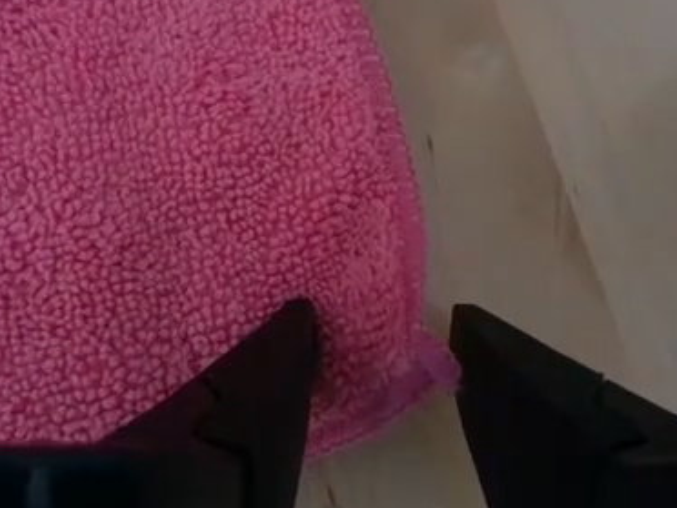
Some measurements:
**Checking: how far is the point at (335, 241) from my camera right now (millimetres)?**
110

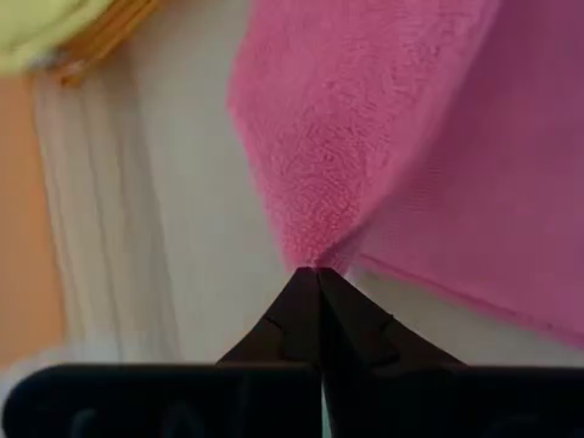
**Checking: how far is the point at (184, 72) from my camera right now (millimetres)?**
216

